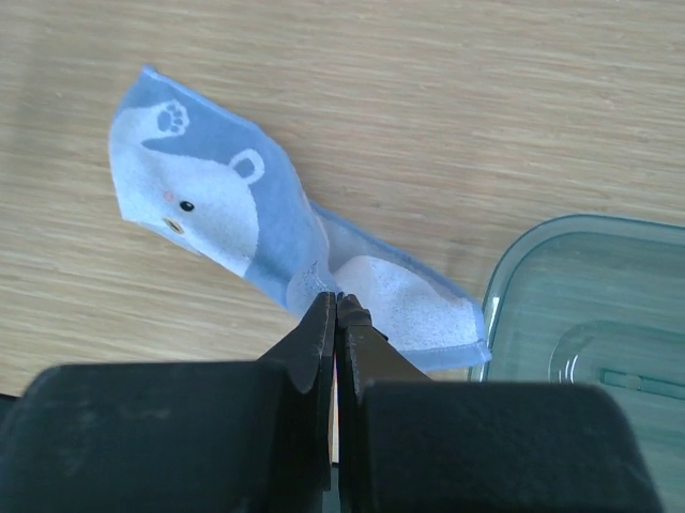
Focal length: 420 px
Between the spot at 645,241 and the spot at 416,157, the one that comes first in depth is the spot at 645,241.
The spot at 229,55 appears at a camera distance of 0.430 metres.
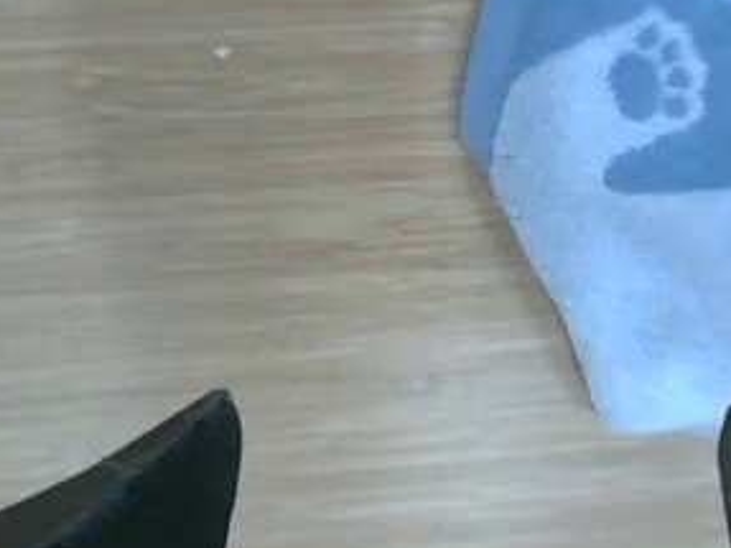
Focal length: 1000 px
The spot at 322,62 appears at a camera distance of 0.311 metres.
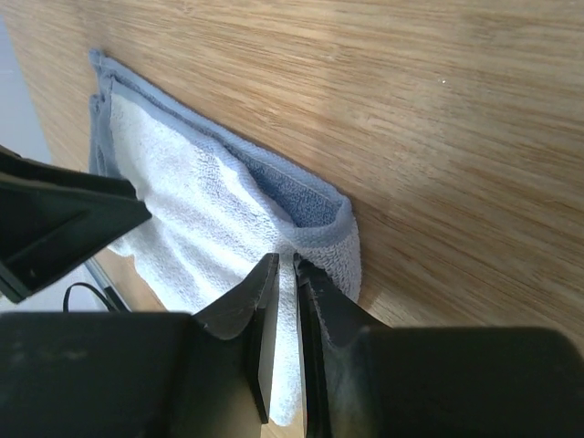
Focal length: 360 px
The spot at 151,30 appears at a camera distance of 0.184 metres.
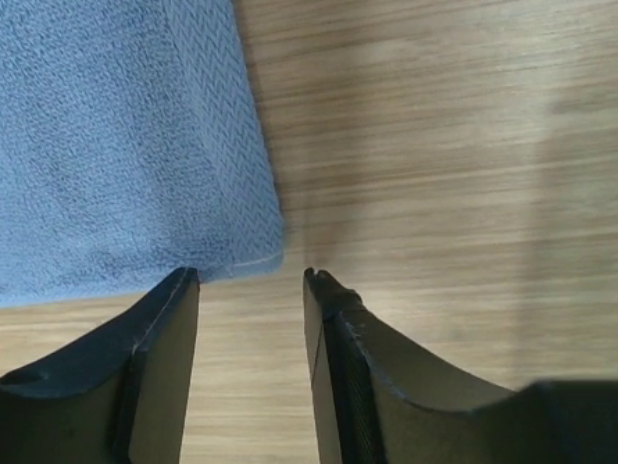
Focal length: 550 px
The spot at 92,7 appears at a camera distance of 0.119 metres.
